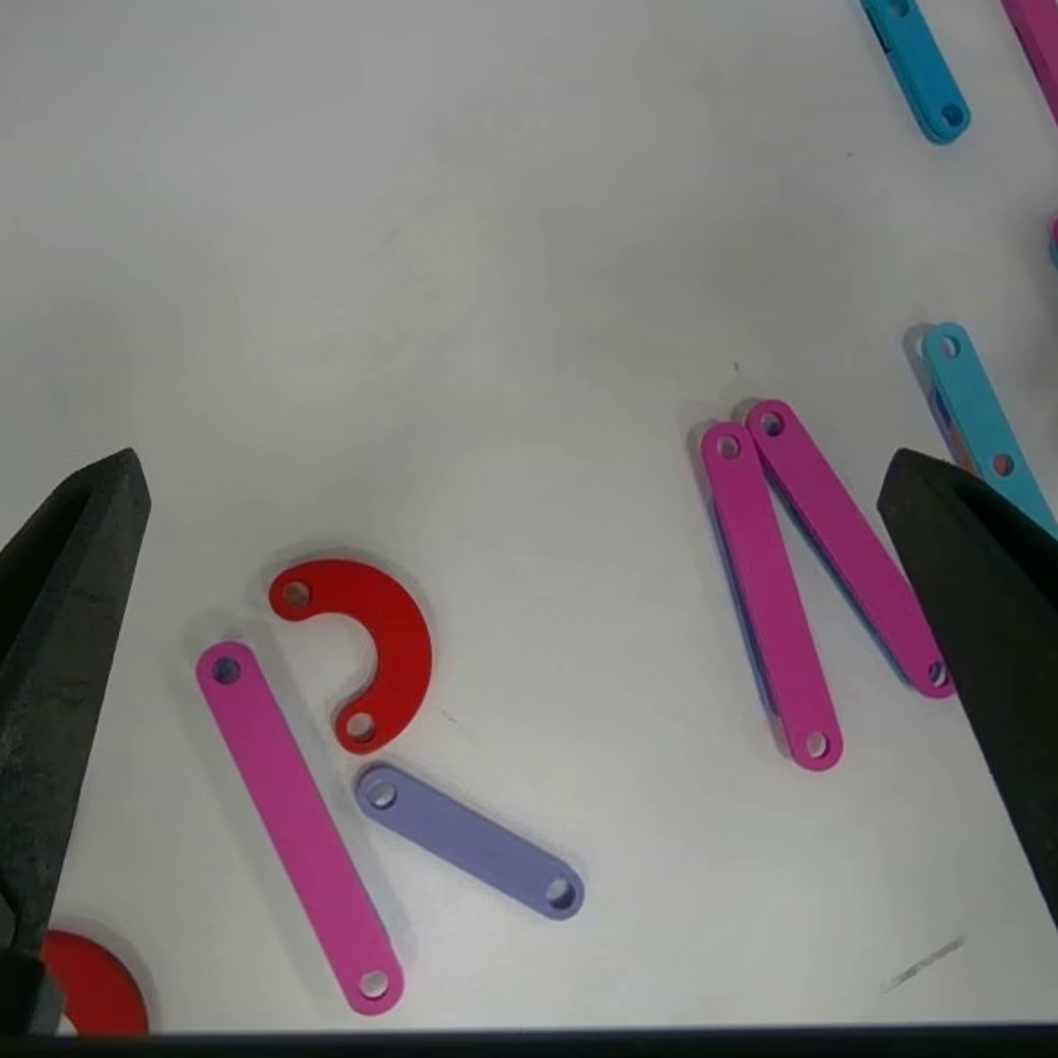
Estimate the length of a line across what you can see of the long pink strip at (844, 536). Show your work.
Real size: about 13.0 cm
Endpoints: (758, 405), (949, 696)
Size in pixels = sqrt((949 - 758)^2 + (696 - 405)^2) = 348 px
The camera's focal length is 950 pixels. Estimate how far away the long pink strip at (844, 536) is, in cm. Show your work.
Depth = focal length * real size / size in pixels = 950 * 13.0 / 348 = 35.5 cm
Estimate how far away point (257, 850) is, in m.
0.317
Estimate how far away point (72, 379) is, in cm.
32.7
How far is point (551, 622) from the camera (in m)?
0.341
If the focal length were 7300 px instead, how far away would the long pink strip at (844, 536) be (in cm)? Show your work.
Depth = focal length * real size / size in pixels = 7300 * 13.0 / 348 = 272.7 cm
